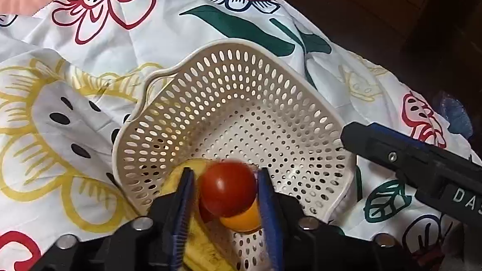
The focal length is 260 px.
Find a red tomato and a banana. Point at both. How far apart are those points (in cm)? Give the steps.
Red tomato: at (228, 188), depth ≈ 11.2 cm
Banana: at (209, 263), depth ≈ 15.6 cm
Gap in the image plane ≈ 7.2 cm
Depth gap = 15.6 − 11.2 = 4.4 cm
Total distance = √(gap in the image plane² + depth gap²) = √(7.2² + 4.4²) = 8.4 cm
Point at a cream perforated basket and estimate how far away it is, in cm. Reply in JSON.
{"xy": [238, 88], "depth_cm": 25.4}
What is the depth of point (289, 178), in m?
0.239
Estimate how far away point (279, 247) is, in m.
0.069
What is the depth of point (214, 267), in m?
0.155
